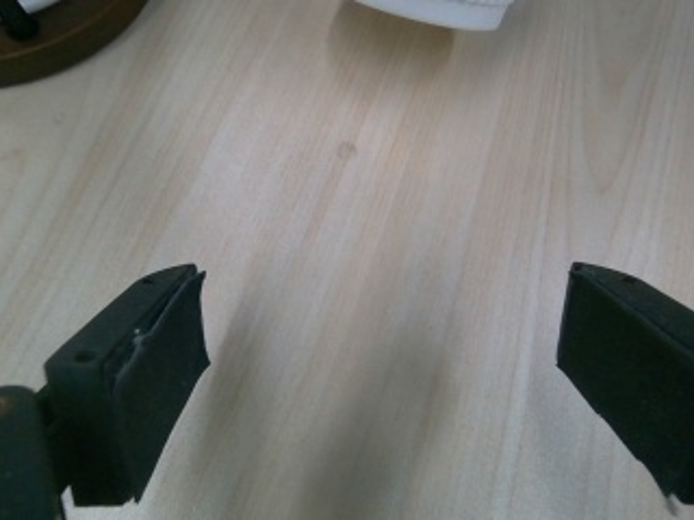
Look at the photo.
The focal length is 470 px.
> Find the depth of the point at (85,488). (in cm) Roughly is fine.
7
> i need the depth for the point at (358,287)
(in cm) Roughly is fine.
13
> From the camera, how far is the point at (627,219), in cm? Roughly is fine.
15
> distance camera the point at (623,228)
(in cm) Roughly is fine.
15
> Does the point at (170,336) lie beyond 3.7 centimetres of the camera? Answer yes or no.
yes
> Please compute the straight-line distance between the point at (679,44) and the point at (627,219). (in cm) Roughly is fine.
8
